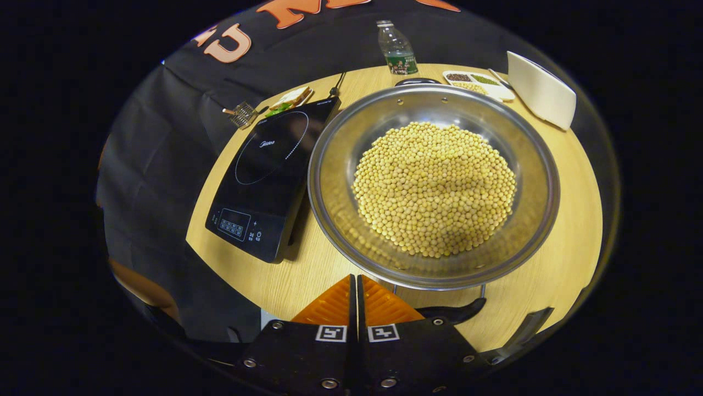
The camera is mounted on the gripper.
Between pixel <451, 241> and pixel <334, 183>, the one more in the foreground is pixel <451, 241>.
Between pixel <251, 263> and pixel <456, 149>, the one more in the foreground is pixel <456, 149>.
Looking through the camera, pixel <246, 274> is about 23.5 cm away.
Taking depth into account, pixel <456, 149> and pixel <451, 241> are 12.9 cm apart.
Pixel <321, 249> appears at a camera distance of 21.2 cm.
